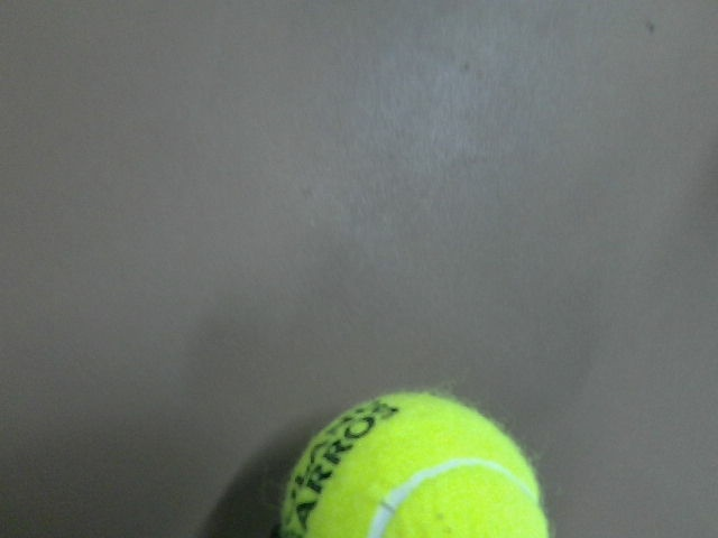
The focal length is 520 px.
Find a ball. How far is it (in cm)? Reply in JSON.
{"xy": [410, 465], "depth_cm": 12.5}
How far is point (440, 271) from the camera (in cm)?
19.3
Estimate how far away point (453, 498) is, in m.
0.119
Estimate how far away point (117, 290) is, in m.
0.171
